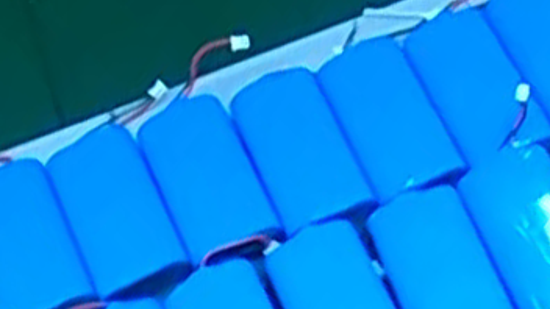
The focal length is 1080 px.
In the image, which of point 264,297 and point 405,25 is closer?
point 264,297

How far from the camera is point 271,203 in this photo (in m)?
0.416

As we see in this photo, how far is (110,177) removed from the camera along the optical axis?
42.8cm

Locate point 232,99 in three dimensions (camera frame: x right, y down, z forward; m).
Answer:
(-0.017, -0.023, 0.440)

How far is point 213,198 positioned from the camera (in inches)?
16.51

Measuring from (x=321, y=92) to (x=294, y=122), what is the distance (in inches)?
0.66

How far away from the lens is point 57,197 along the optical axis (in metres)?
0.426

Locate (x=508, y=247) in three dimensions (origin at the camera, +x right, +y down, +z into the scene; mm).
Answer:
(85, 34, 394)

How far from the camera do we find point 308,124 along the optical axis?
16.99 inches

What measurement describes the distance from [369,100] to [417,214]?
0.176 feet

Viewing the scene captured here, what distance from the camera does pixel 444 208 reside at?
0.403 meters

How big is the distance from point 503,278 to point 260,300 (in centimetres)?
8.9

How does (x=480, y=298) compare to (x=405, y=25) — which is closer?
(x=480, y=298)

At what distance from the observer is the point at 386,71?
436mm

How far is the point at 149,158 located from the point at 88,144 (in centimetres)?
2.8

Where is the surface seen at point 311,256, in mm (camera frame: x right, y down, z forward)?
(14, 38, 404)

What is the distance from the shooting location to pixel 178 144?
43.2cm

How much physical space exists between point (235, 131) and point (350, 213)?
2.33 inches

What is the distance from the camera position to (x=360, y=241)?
0.405 m
